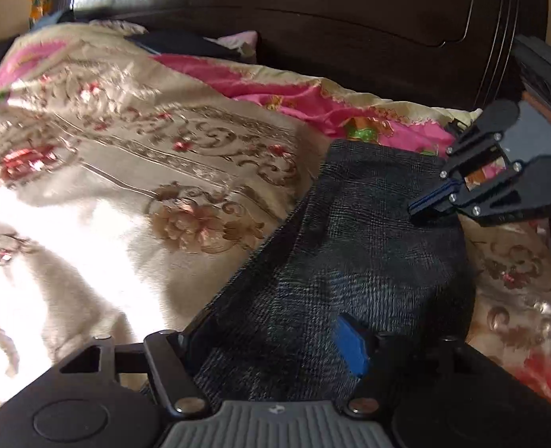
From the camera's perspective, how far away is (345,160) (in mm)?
312

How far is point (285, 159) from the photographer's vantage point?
0.297m

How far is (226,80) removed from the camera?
0.406 metres

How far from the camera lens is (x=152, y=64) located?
393 millimetres

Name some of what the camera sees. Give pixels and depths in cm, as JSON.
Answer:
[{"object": "pants", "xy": [353, 259], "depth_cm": 20.3}, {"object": "dark wooden headboard", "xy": [313, 21], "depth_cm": 52.2}]

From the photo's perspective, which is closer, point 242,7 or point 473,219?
point 473,219

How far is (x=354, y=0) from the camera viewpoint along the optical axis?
18.38 inches

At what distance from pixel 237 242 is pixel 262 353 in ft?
0.284

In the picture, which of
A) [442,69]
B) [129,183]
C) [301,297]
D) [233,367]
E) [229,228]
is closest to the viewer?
[233,367]

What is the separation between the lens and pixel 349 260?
0.661 feet

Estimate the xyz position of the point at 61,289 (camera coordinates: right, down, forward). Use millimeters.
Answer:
(-154, 44, 168)

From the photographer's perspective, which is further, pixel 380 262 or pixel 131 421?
pixel 380 262

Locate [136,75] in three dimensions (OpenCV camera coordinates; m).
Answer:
(-0.214, -0.236, 0.384)

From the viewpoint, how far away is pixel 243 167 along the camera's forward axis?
275 mm

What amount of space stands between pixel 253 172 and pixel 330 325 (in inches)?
6.39

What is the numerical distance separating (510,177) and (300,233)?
0.174 metres

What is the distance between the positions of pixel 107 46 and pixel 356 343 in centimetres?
61.9

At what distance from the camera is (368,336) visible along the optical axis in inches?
3.84
